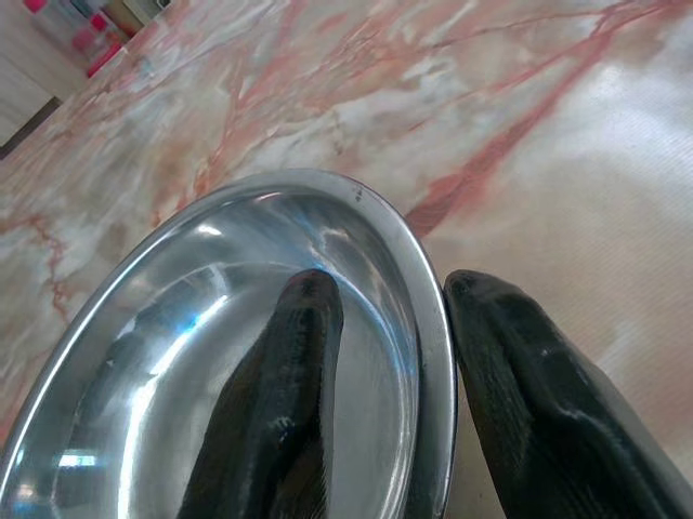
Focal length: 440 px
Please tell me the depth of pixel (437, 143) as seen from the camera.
around 18.6 centimetres
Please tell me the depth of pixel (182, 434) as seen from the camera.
around 17.3 centimetres
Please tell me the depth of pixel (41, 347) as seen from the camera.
around 27.6 centimetres
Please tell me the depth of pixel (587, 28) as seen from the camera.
around 17.8 centimetres
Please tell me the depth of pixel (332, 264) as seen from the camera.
around 16.1 centimetres
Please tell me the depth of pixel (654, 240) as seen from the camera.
around 11.8 centimetres
